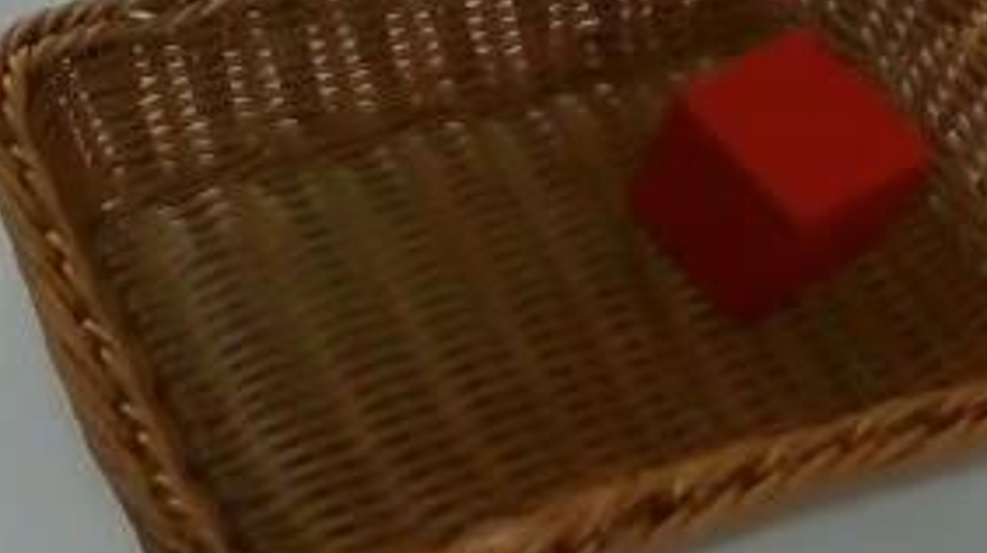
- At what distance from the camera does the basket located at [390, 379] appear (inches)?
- Roughly 22.3 inches
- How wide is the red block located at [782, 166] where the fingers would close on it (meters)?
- Roughly 0.069 meters
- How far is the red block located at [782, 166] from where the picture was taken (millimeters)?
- Roughly 550 millimeters
